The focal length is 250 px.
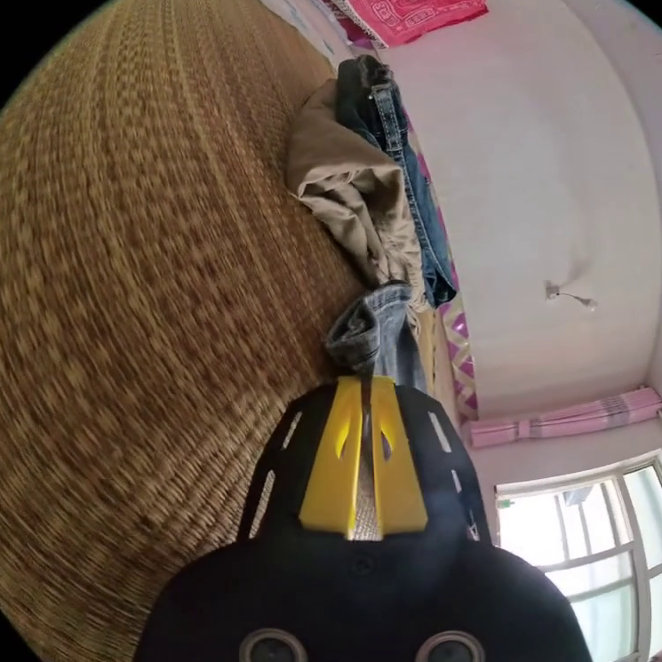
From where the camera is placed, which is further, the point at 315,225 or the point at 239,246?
the point at 315,225

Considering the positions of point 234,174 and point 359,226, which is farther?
point 359,226

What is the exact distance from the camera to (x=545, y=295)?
1.689 m

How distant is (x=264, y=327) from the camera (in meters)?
0.153

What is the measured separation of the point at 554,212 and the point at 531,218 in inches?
8.46

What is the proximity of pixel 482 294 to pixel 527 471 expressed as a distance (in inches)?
68.69

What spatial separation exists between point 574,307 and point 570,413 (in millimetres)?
1106

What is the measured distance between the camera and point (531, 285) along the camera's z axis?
1717 millimetres

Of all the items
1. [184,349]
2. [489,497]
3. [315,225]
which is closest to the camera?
[184,349]

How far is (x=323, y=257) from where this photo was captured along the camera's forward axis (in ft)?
0.794

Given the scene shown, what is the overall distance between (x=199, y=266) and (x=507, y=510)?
274.4cm

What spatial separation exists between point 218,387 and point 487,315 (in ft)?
7.819

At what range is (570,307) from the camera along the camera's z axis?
1605mm

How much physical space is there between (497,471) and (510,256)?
6.560 feet

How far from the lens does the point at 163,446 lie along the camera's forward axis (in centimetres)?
8.2

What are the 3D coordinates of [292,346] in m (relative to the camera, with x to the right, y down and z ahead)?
(-0.026, 0.010, 0.173)

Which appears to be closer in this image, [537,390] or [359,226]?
[359,226]

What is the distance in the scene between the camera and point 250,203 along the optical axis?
0.163 meters

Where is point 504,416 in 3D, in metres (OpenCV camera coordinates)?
(1.938, 0.908, 2.262)

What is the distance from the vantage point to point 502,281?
5.987 ft

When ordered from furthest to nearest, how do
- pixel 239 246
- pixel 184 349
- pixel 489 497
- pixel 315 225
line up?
pixel 489 497
pixel 315 225
pixel 239 246
pixel 184 349

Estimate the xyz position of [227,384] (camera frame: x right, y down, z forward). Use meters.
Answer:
(-0.053, 0.025, 0.120)

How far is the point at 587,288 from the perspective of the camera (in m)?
1.462
